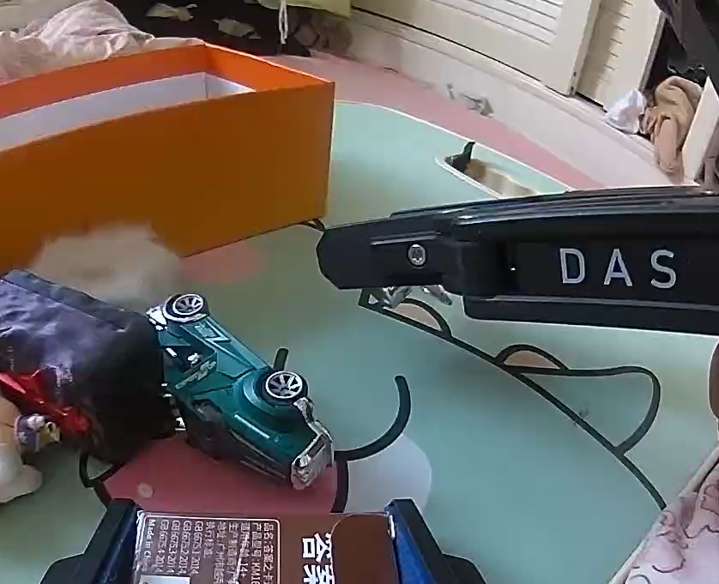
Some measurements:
d(the green toy car at (x=242, y=394), the dark pouch at (x=73, y=352)):
4.2 centimeters
the spot at pixel (x=470, y=525) range from camera:
12.8 centimeters
the spot at pixel (x=424, y=67) rearward offset from the green toy car at (x=242, y=394):
90.3 centimeters
